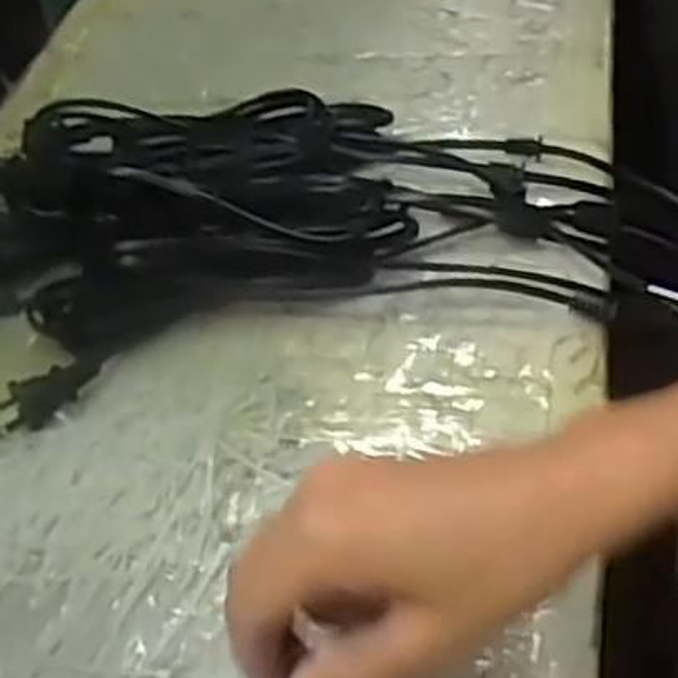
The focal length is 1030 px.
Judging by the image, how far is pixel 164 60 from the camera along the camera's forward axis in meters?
0.78

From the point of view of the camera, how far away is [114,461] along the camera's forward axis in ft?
1.53

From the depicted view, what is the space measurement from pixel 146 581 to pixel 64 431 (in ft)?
0.32

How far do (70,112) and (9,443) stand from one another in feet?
0.81

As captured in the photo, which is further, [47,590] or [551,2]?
[551,2]

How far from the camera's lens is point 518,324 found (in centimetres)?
52.2

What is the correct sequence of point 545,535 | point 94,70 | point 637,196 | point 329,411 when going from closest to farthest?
1. point 545,535
2. point 329,411
3. point 637,196
4. point 94,70

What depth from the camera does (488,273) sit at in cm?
52.8

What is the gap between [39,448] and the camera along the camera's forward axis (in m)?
0.48

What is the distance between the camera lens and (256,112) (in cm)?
62.9

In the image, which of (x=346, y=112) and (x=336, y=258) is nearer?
(x=336, y=258)

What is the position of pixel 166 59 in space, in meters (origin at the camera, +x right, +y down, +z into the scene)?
(-0.128, -0.207, 0.776)

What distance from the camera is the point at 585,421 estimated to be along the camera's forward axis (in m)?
0.34

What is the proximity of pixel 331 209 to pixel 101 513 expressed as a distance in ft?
0.65

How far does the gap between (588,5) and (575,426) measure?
1.687 feet

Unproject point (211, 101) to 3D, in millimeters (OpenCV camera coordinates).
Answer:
(-88, -163, 718)

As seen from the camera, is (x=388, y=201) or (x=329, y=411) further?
(x=388, y=201)

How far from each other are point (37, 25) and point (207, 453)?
50.4cm

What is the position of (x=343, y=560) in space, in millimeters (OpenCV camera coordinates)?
(1, 66, 305)

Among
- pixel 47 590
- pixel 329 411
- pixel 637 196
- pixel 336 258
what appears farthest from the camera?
pixel 637 196

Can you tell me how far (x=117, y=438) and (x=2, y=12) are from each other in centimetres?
47.0

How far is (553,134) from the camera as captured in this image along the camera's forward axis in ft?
2.12

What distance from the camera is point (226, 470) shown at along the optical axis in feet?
1.52
